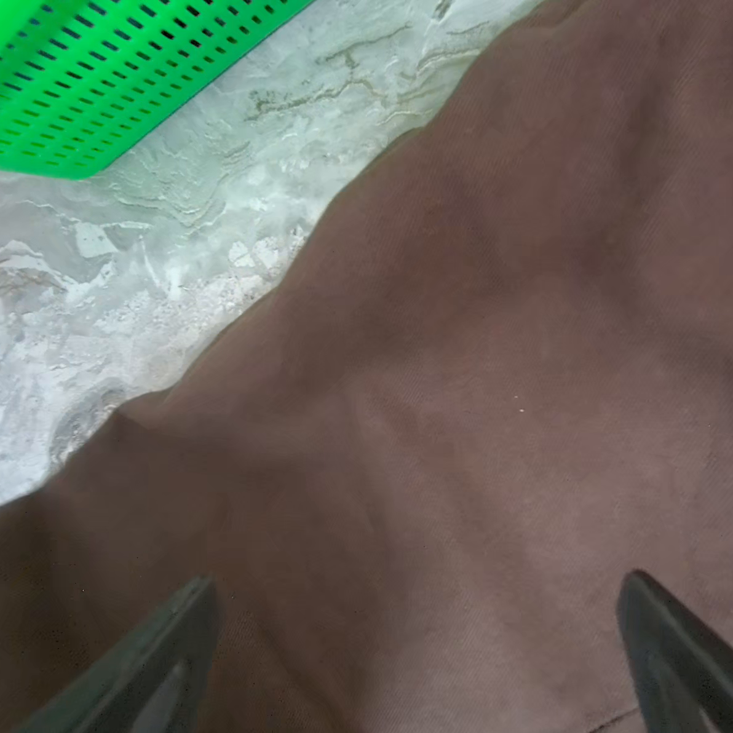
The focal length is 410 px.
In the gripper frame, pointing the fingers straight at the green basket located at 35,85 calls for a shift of 14.7 centimeters left and 10.6 centimeters up.
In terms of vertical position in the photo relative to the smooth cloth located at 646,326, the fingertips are further down.
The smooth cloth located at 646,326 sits 12.0 centimeters from the gripper's fingertips.
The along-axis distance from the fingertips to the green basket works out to 13.2 centimeters.
